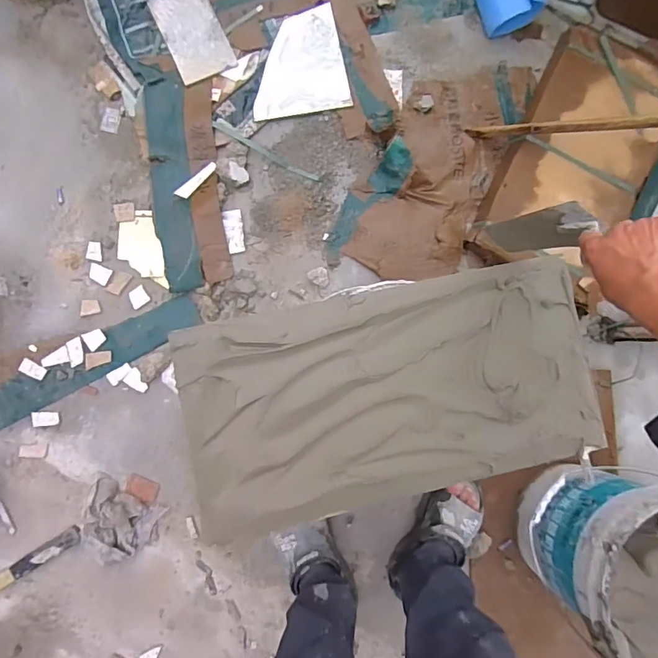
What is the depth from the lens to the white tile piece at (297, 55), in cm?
111.5
